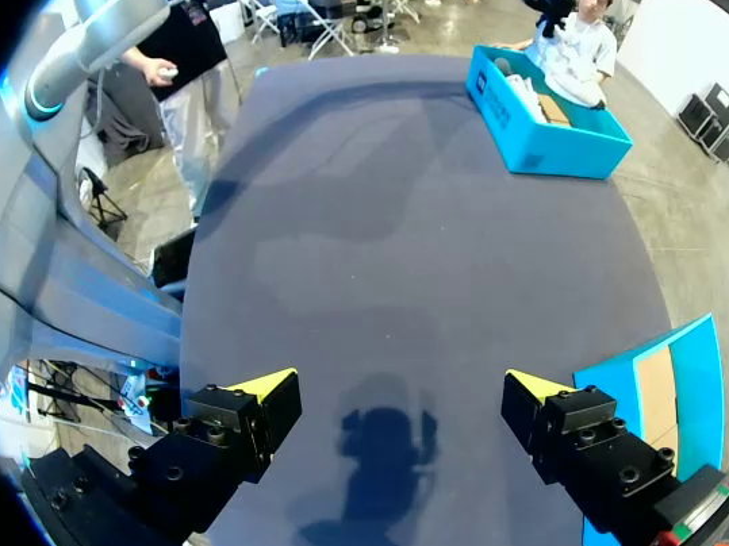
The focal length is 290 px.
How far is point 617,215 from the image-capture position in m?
0.454

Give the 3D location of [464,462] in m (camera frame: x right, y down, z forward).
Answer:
(0.131, 0.269, 0.317)

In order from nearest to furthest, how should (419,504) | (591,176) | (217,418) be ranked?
(217,418), (419,504), (591,176)

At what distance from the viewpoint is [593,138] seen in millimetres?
381

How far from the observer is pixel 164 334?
2.234 ft

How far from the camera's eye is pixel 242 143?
593 millimetres

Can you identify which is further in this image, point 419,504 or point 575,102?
point 575,102

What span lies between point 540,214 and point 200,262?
2.135 ft

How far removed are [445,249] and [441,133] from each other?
0.297 meters

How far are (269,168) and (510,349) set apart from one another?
0.563m

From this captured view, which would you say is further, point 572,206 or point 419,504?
point 572,206

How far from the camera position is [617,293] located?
1.267ft

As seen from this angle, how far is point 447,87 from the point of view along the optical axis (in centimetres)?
64.3

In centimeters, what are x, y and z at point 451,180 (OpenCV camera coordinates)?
(16.1, -17.7, 50.3)

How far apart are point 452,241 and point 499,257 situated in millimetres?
85

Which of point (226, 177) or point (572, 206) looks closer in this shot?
point (572, 206)

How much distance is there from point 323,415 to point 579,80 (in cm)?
77.4

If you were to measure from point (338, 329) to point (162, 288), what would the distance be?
94.3 centimetres

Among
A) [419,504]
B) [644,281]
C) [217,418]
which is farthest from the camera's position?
[644,281]

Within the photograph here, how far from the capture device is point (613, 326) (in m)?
0.364

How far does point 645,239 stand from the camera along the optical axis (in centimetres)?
126.0

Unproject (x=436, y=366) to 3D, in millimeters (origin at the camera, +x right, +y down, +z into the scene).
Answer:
(98, 133, 377)

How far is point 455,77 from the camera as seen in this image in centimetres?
66.7
